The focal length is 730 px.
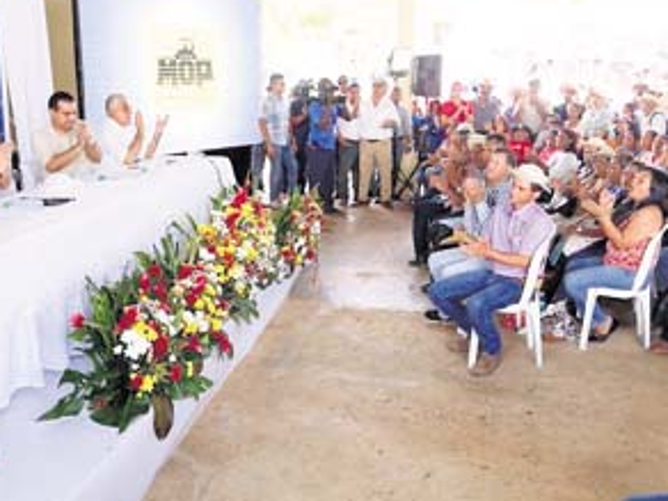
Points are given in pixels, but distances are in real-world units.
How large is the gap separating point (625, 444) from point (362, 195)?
21.0ft

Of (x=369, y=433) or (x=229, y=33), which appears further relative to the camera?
(x=229, y=33)

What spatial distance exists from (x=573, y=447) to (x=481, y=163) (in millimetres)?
3047

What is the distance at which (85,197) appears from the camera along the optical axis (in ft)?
11.9

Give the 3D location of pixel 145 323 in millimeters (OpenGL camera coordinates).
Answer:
(-713, -275, -2668)

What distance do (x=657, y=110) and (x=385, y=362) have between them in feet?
26.4

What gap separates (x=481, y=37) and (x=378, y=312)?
12.0 metres

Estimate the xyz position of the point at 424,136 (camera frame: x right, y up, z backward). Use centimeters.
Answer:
(125, 163, -1051)

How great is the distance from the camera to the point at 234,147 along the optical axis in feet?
27.5

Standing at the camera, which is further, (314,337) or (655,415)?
(314,337)

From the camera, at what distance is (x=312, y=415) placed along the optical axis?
353cm

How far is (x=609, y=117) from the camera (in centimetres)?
1001

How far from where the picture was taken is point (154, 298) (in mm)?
2908

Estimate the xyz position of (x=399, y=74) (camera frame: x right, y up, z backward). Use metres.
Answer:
(1.01, 2.83, -11.78)

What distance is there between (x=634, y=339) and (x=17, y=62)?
17.9 feet

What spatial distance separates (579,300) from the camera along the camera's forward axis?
461cm

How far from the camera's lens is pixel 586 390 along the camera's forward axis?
4004mm

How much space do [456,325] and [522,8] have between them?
12465mm

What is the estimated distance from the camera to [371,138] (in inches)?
366

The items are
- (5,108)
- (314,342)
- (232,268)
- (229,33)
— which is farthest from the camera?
(229,33)

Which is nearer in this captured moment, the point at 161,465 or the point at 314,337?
the point at 161,465

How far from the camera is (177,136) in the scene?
737cm

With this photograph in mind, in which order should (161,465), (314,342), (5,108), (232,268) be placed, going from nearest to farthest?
(161,465)
(232,268)
(314,342)
(5,108)
